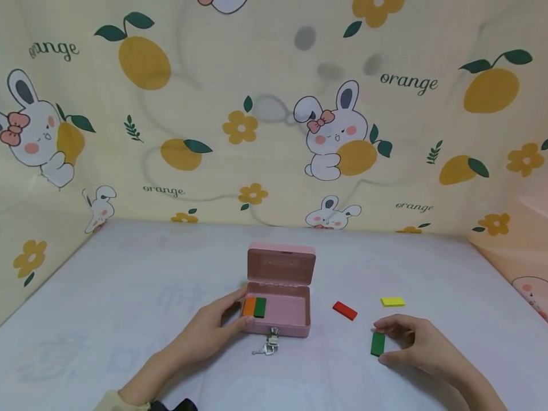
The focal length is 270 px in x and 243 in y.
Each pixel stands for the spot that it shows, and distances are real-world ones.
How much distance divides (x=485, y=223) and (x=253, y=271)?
23.73 inches

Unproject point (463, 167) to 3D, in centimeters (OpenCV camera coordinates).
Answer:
(42.4, -9.5, 59.7)

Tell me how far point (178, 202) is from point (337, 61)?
500mm

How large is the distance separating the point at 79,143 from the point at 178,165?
0.199 meters

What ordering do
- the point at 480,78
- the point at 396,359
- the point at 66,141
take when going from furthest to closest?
the point at 66,141 > the point at 480,78 > the point at 396,359

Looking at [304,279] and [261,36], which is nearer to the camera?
[261,36]

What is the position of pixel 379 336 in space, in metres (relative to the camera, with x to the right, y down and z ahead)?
(0.185, 0.255, 0.474)

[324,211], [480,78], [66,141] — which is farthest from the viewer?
[324,211]

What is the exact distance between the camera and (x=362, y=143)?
0.562 metres

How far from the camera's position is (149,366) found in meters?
0.368

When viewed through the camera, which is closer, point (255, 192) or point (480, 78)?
point (480, 78)

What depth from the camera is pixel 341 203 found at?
0.686 meters

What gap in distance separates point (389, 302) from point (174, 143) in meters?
0.564

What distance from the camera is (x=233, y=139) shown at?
56.6cm

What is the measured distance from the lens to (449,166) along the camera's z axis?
1.975ft

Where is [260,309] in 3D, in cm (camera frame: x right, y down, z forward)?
(-2.5, 21.8, 51.6)

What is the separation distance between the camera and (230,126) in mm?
545

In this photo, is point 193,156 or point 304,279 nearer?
point 304,279

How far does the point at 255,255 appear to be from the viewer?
0.541 m

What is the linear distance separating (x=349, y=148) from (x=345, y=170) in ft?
0.199

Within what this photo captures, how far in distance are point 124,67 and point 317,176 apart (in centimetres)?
42.7

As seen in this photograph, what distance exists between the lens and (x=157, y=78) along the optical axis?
0.474 m

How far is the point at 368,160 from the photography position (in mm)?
589
